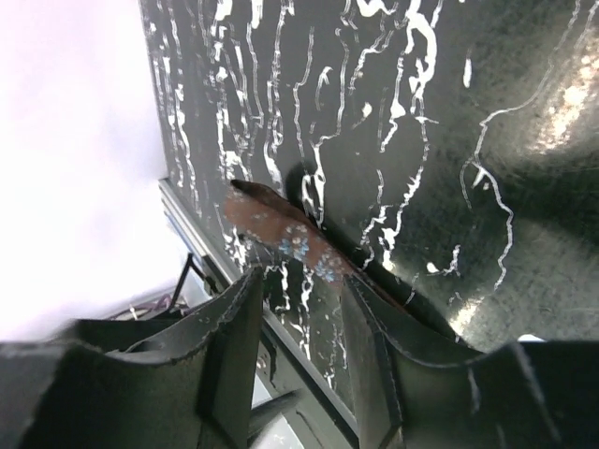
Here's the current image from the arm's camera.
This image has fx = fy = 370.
The picture puts the point at column 10, row 246 at a depth of 57.8 cm.
The camera is separated from the point at column 304, row 220 by 27.4 cm.
Relative to the camera, the point at column 512, row 241 sits at a depth of 15.1 cm.
Depth-wise, the point at column 396, row 341 exceeds the point at column 108, row 409 by 3.7 cm.
The 3D distance between the point at column 304, row 220 and the point at column 276, row 323 comes to 18.0 cm.
The point at column 420, row 278 is at a depth of 20.1 cm.
